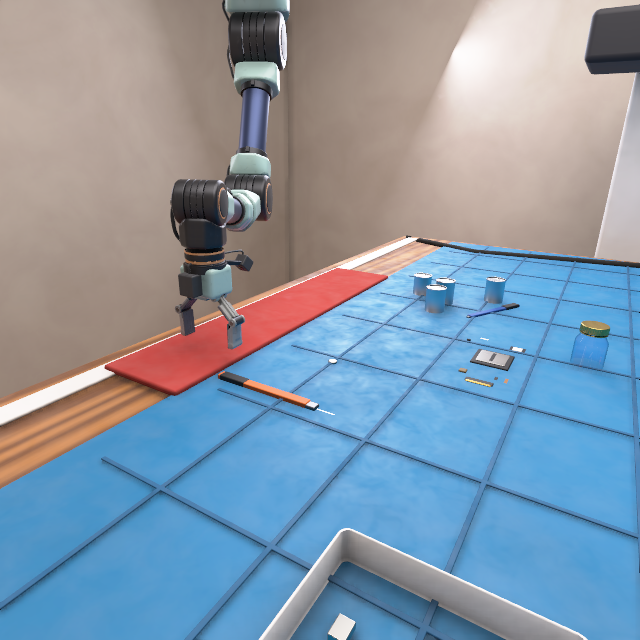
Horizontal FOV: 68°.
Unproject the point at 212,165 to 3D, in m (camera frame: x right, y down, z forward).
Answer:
(-0.592, -0.850, 2.581)

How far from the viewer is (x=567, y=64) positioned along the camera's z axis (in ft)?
7.290

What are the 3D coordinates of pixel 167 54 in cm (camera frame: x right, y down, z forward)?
(-71.6, -124.6, 220.0)

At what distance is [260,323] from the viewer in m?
0.969

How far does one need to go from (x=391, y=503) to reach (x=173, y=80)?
2349 millimetres

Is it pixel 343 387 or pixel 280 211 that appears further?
pixel 280 211

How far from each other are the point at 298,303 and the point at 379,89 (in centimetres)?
210.8

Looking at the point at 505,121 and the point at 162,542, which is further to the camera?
the point at 505,121

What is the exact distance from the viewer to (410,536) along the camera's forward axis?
0.458m

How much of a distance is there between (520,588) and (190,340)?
0.661 meters

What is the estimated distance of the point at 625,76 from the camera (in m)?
2.125

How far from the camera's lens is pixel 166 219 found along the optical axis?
2382 millimetres

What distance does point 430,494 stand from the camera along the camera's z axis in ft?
1.683

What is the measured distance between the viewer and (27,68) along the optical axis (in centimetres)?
170.9

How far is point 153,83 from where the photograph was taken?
2.167m

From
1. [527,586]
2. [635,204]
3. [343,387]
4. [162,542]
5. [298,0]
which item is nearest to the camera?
[527,586]

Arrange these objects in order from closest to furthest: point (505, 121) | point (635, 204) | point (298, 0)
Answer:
1. point (635, 204)
2. point (505, 121)
3. point (298, 0)

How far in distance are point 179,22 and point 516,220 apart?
1.962 metres

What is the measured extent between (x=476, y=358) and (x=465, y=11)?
2.291 m

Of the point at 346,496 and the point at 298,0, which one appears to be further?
the point at 298,0

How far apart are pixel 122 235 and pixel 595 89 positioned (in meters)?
2.313

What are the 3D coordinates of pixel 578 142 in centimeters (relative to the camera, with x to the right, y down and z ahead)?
(126.2, -86.7, 229.0)

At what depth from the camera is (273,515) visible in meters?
0.481
